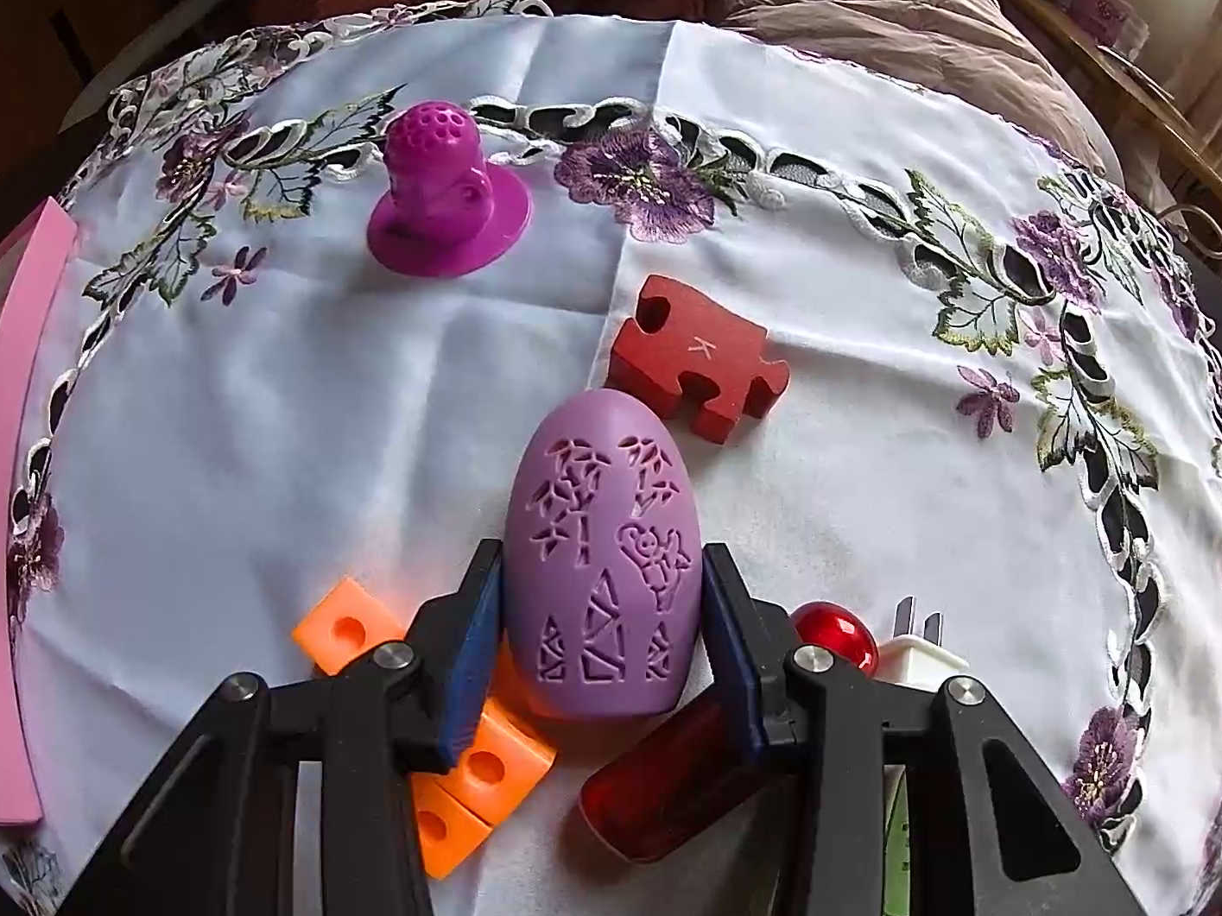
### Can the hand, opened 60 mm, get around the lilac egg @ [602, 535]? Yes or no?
yes

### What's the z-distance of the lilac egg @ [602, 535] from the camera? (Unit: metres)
0.099 m

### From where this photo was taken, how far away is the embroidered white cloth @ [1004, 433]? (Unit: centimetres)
14.1 cm

